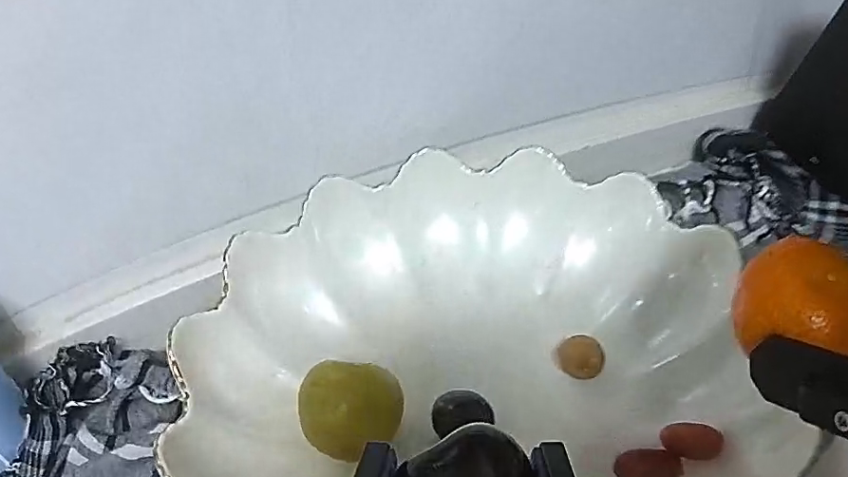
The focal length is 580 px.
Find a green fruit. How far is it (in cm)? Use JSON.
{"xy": [348, 409], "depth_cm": 24.2}
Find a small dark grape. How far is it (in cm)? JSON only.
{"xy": [462, 409], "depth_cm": 25.9}
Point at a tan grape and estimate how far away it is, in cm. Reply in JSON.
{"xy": [579, 356], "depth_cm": 28.6}
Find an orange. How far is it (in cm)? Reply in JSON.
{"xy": [802, 309], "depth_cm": 13.6}
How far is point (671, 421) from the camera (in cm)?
26.6
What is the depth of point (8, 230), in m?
0.240
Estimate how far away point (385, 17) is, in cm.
27.7
